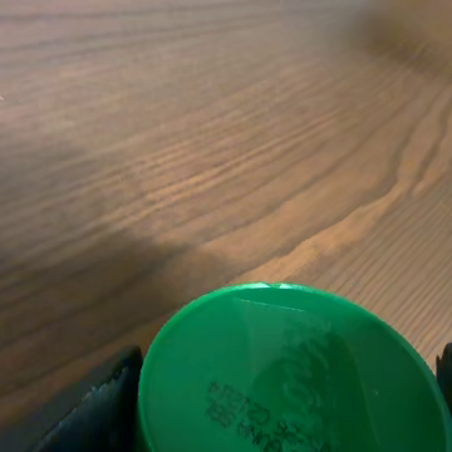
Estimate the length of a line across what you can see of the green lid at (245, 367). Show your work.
Actual size: about 6.3 cm
Endpoints: (143, 367), (427, 367)
Apparent size = 427 - 143 = 284 px
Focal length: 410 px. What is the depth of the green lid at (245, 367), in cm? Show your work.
Depth = focal length * actual size / apparent size = 410 * 6.3 / 284 = 9.1 cm
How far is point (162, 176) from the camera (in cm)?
22.8
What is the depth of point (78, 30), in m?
0.260
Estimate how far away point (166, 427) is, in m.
0.077
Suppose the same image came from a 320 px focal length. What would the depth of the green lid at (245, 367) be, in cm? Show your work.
Depth = focal length * actual size / apparent size = 320 * 6.3 / 284 = 7.1 cm
